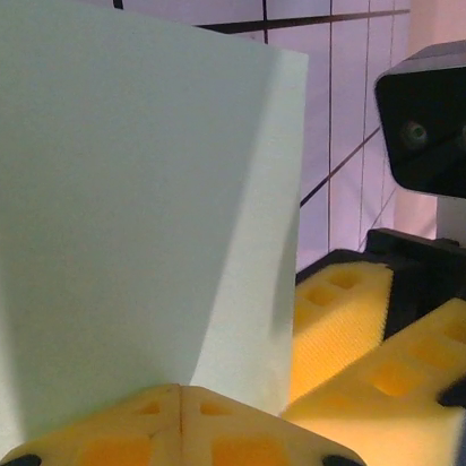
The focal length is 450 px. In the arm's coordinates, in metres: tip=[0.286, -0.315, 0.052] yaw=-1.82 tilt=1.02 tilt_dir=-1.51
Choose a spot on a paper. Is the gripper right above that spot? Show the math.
Paper: at (71, 197)
Spot straight below the gripper: (40, 358)
Offset right in the image ≈ -0.010 m, ignoring height (the point only appears right of the landing spot because of the viewpoint)
Offset up in the image ≈ 0.044 m
Image right, in the arm's axes = (cos(yaw), sin(yaw)) = (cos(-1.82), sin(-1.82)) = (-0.247, -0.969)
Image up, in the arm's axes = (-sin(yaw), cos(yaw)) = (0.969, -0.247)
Move = offset right × image right + offset up × image up = -0.010 × (-0.247, -0.969) + 0.044 × (0.969, -0.247) = (0.045, -0.001) m
Target = tip + move = (0.286, -0.315) + (0.045, -0.001) = (0.331, -0.316) m
Distance to move = √(0.045² + (-0.001)²) = 0.045 m
Lined up (within 0.02 m)? 0.045 ≥ 0.02, so no
